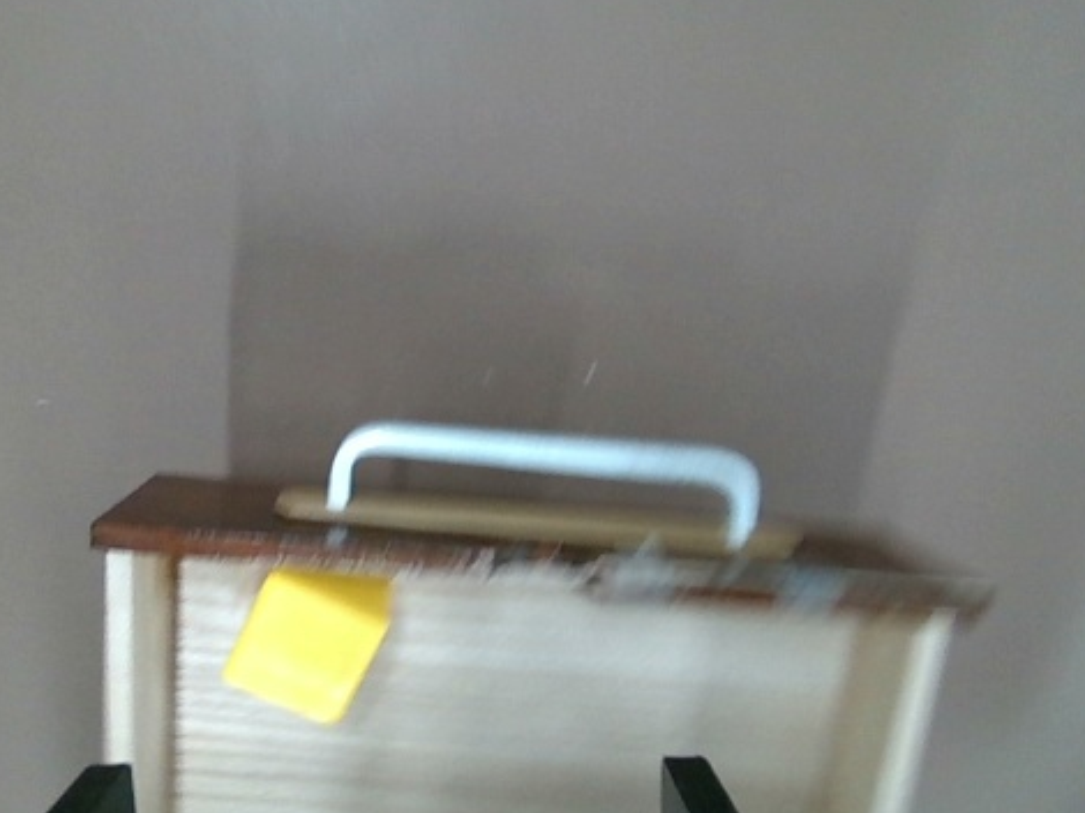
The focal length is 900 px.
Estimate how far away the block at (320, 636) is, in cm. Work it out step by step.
Physical size ≈ 5.0 cm
Edges: (252, 607), (373, 659)
Size in the image = √((373 - 252)² + (659 - 607)²) = 132 px
Distance from the camera = focal length · physical size / size in the image = 900 · 5.0 / 132 = 34.1 cm
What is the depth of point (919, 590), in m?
0.319
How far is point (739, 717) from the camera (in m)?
0.416
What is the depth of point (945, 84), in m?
0.431
